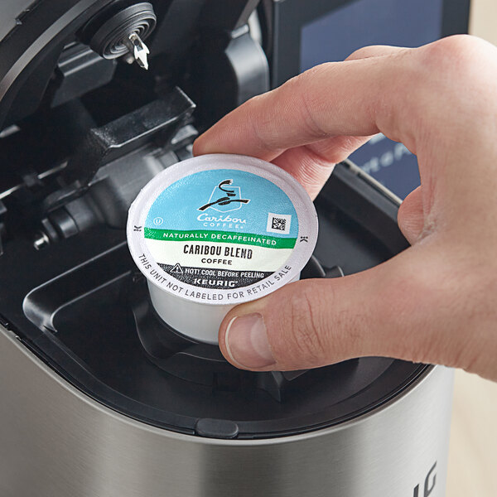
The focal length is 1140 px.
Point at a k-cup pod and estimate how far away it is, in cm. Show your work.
Position in the image: (219, 237)
Edges: (149, 283), (300, 185)
Apparent size = sqrt((300 - 149)^2 + (283 - 185)^2) = 180 px
Actual size ≈ 4.8 cm
Distance from the camera = focal length * actual size / apparent size = 1140 * 4.8 / 180 = 30.4 cm
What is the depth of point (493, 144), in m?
0.27
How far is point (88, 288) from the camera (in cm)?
33.1
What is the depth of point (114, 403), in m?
0.28
